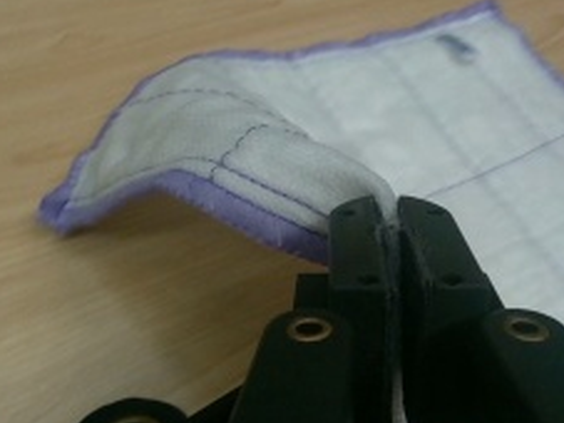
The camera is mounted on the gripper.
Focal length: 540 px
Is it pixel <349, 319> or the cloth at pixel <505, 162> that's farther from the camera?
cloth at pixel <505, 162>

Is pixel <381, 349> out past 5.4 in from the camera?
no

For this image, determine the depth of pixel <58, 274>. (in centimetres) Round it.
18

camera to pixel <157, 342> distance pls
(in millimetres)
171

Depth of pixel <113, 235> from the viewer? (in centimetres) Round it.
19

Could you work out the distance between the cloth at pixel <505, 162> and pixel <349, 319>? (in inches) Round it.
7

